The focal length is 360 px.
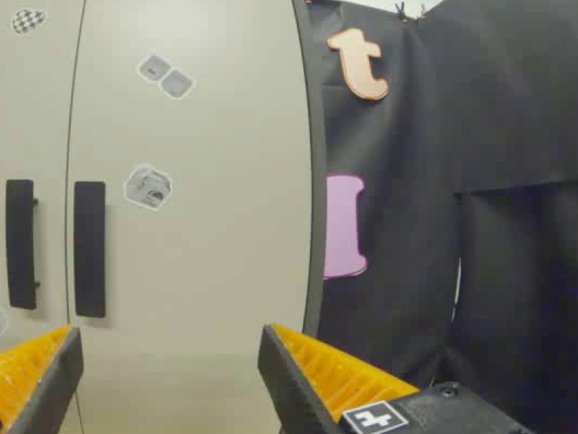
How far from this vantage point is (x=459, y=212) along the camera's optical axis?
104.9cm

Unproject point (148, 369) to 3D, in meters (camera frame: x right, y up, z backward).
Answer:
(-0.135, -0.190, -0.322)

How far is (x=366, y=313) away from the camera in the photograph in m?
1.01

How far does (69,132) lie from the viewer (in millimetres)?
291

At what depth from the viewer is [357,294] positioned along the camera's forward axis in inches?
39.10

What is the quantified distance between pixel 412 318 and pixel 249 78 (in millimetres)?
984

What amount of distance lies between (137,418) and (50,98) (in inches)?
16.83

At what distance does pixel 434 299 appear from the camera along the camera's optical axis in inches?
41.40

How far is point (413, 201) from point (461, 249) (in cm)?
26.4

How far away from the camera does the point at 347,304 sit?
988 millimetres

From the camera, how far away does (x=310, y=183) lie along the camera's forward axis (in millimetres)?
360

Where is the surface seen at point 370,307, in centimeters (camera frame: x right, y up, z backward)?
(25.9, -29.8, -100.7)

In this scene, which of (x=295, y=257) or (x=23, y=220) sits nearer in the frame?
(x=23, y=220)

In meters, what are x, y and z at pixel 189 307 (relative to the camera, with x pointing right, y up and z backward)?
(-0.094, -0.104, -0.331)

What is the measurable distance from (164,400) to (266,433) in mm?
142

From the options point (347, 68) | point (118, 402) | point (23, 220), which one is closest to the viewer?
point (23, 220)

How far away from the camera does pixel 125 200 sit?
12.18 inches

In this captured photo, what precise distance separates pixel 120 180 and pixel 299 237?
0.19 meters

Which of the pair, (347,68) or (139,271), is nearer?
(139,271)

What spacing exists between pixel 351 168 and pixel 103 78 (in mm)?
771

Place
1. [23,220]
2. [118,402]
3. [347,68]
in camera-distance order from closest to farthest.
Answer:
[23,220]
[118,402]
[347,68]

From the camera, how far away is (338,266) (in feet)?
3.16
